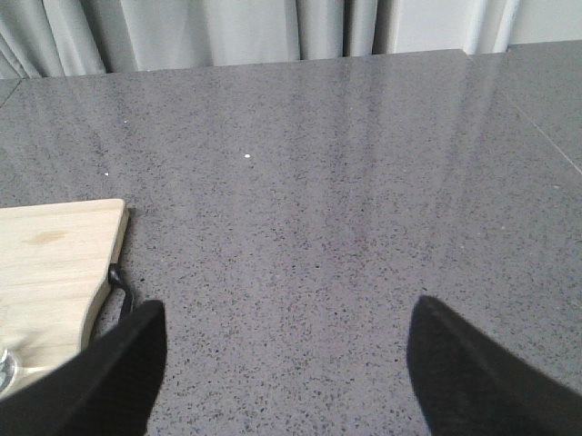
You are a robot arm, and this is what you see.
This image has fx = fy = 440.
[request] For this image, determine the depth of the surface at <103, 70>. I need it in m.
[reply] 0.676 meters
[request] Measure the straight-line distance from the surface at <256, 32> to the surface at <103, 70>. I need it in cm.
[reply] 23.9 centimeters
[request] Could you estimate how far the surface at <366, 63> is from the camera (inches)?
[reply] 26.7 inches
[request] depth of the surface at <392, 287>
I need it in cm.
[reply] 36.2 centimeters
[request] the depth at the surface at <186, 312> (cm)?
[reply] 34.9 centimeters
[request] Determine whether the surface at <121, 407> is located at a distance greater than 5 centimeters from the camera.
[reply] yep
